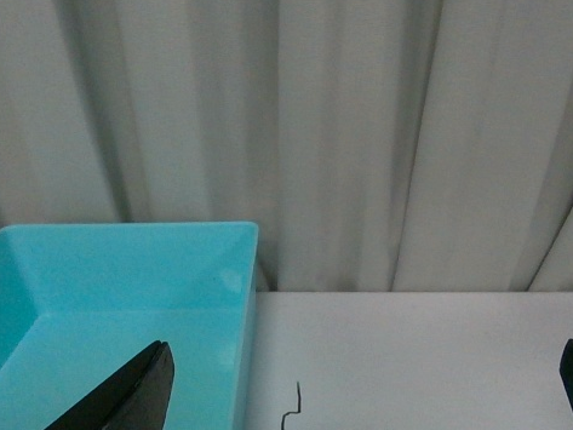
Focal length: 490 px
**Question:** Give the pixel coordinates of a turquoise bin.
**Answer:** <122, 227>

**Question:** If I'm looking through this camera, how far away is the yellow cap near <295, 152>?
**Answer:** Can't see any yellow cap.

